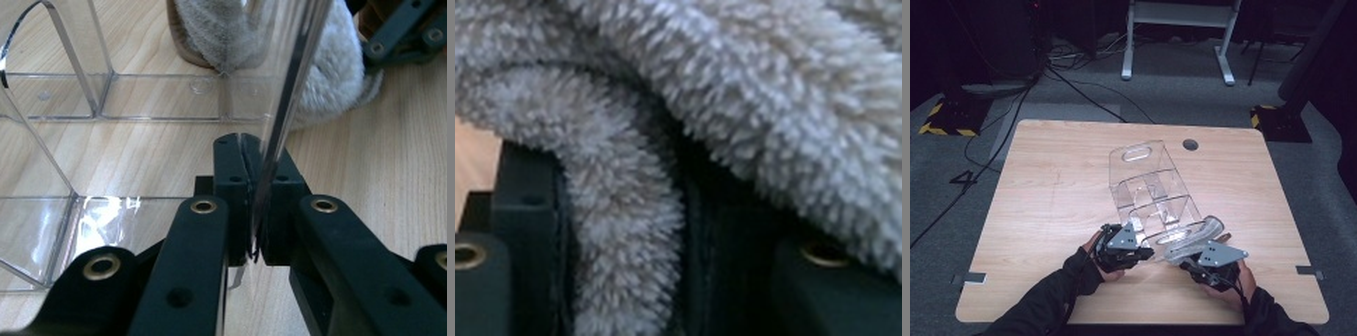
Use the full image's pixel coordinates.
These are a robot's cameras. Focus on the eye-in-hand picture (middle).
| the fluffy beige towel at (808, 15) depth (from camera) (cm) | 6.9 |
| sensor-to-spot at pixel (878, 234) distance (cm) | 7.0 |
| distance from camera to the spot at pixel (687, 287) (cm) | 8.3 |
